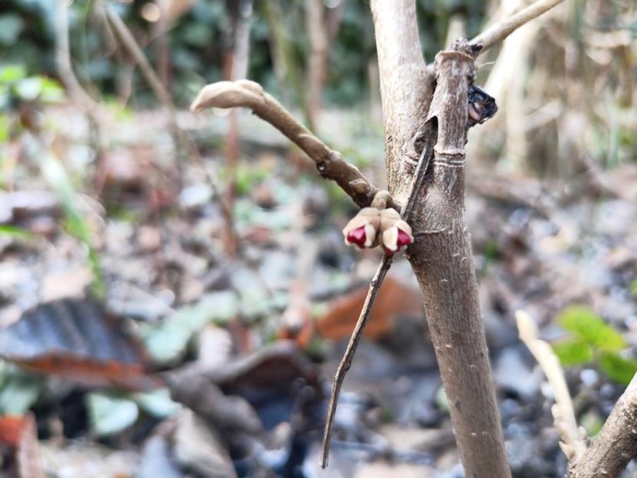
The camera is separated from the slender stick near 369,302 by 13 centimeters.
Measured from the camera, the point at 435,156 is 13 centimeters away.
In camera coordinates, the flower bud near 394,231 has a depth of 11 centimeters.
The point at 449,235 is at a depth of 13 centimeters.
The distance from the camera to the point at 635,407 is 13 centimeters.
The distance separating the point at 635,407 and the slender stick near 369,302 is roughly 4 centimeters.
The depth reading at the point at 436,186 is 13 centimeters.
